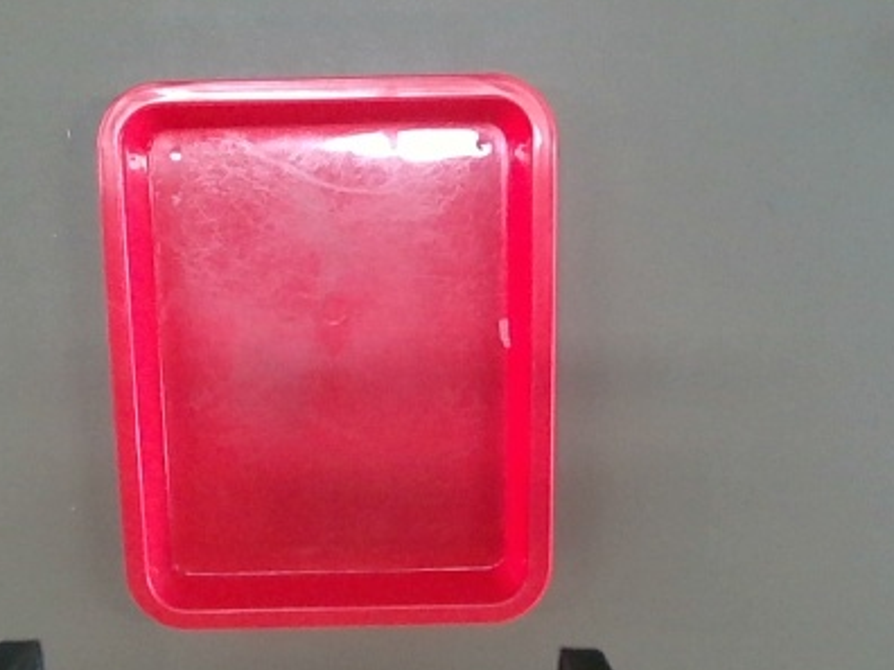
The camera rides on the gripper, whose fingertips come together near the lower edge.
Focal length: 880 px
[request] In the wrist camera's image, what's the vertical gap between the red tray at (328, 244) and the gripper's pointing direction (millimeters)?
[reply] To bring the jaws onto the red tray at (328, 244) vertically in the wrist view, the gripper should travel 80 mm up.
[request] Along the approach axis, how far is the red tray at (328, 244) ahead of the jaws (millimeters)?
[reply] Only counting the approach direction, the red tray at (328, 244) is forward of the fingertip plane by 387 mm.
